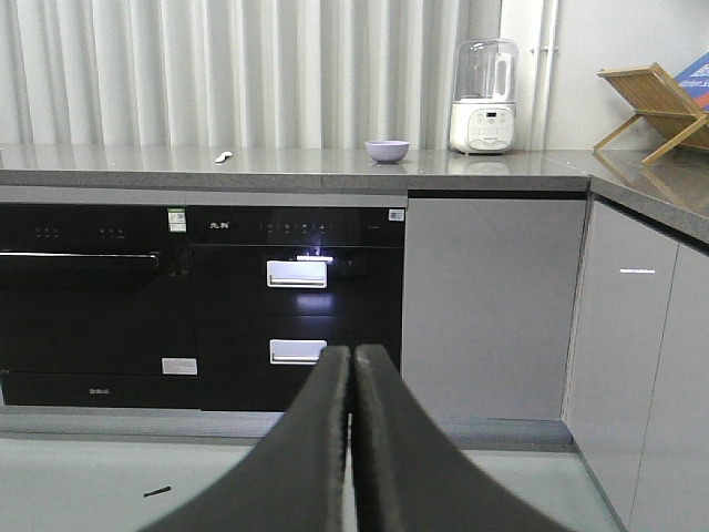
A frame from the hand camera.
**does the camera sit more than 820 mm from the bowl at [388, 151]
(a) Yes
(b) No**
a

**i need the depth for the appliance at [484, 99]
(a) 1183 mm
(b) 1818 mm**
b

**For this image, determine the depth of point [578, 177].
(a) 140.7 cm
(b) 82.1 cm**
a

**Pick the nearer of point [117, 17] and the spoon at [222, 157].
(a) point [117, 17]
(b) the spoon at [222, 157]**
b

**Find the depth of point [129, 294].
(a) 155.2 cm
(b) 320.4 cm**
a

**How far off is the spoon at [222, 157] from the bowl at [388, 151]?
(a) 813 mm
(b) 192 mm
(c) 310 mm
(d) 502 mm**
d

